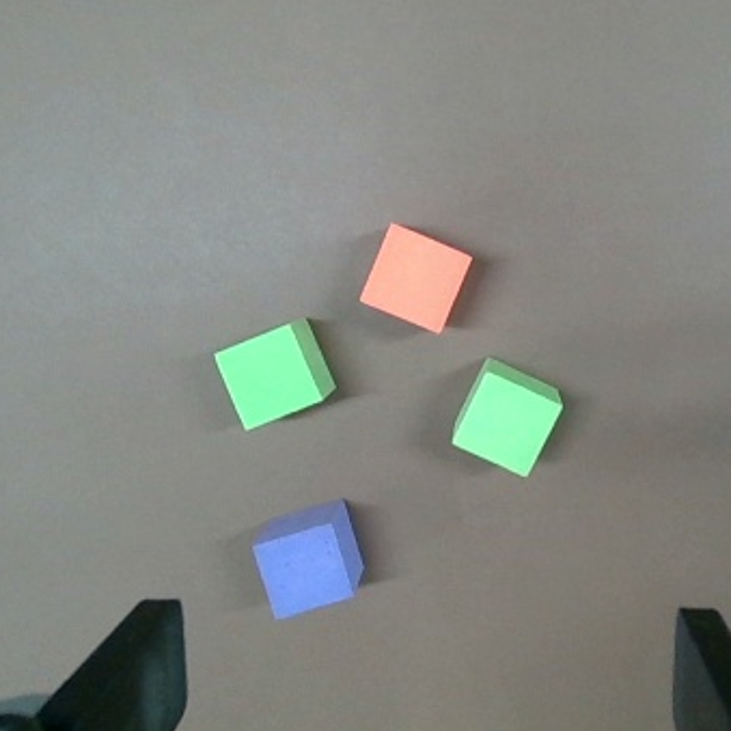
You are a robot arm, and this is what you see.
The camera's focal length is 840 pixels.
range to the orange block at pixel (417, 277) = 0.587 meters
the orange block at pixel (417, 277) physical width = 0.060 meters
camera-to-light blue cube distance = 0.606 meters
